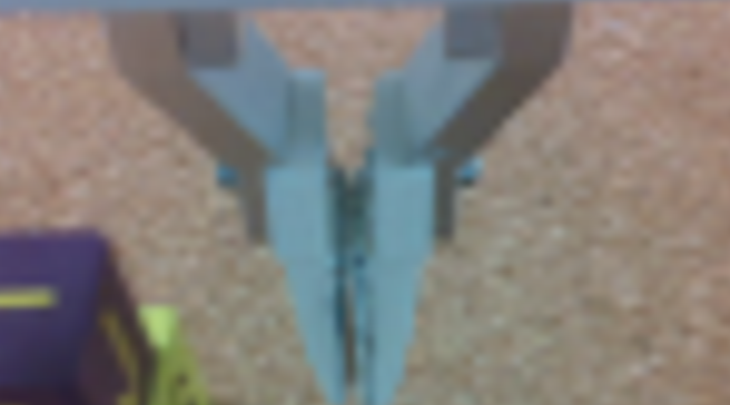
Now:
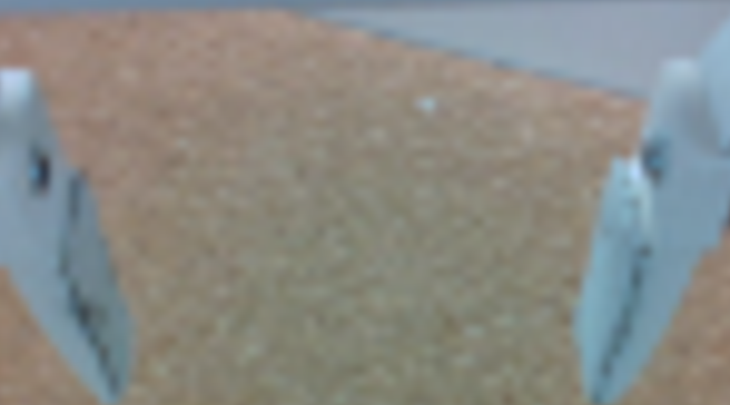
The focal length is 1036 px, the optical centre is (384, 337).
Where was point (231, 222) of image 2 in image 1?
out of view
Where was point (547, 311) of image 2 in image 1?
[164, 152]
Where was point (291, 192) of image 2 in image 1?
out of view
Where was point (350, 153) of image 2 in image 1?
out of view
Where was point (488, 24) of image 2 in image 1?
out of view
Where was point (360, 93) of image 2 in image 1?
out of view
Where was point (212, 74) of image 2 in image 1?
out of view
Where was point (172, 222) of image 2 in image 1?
out of view
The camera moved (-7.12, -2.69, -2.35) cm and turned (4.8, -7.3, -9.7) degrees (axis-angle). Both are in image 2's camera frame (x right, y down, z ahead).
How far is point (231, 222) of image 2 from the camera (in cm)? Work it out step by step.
In image 1: out of view, so can't triangulate
Depth: about 38.2 cm
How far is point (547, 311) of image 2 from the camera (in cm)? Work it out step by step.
In image 1: (164, 152)
Lens distortion: small
With the camera's turn undone = (164, 152) rotated by (-4.8, 7.3, 9.7) degrees = (326, 220)
Disparity in x = 326 - 547 = -221 px
Pixels from centre = 326 - 384 = -58 px
Depth = (focal length * move right - pixels from centre * move ahead) / disparity = (1036 * (-7.12) - (-58) * (-2.35)) / (-221) = (-7376.32 - 136.3) / (-221) = -7512.62 / (-221) = 34.0 cm
